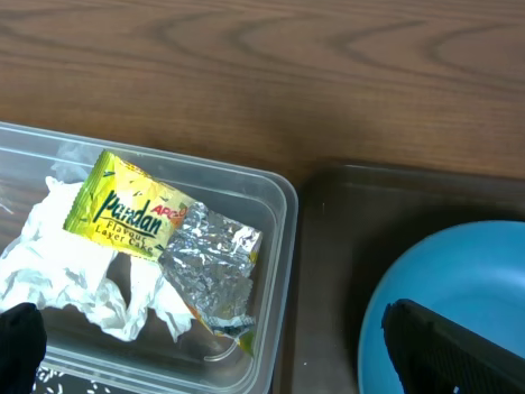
Q1. Would the small yellow-green snack packet remain out ahead of the end effector after it moves 33 cm forward? Yes or no?
A1. No.

Q2. Does the small yellow-green snack packet lie on the left-hand or right-hand side of the gripper?
A2. The lateral correction needed for the small yellow-green snack packet is to the left.

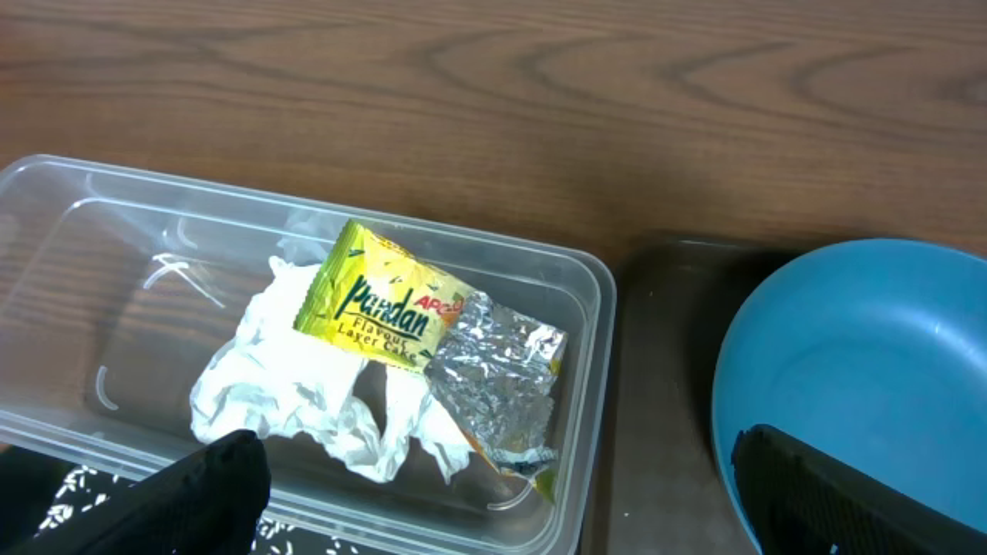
Q3. Would the small yellow-green snack packet remain out ahead of the end effector after it moves 30 cm forward? Yes or no?
A3. No.

Q4. Does the small yellow-green snack packet lie on the left-hand or right-hand side of the gripper?
A4. The lateral correction needed for the small yellow-green snack packet is to the left.

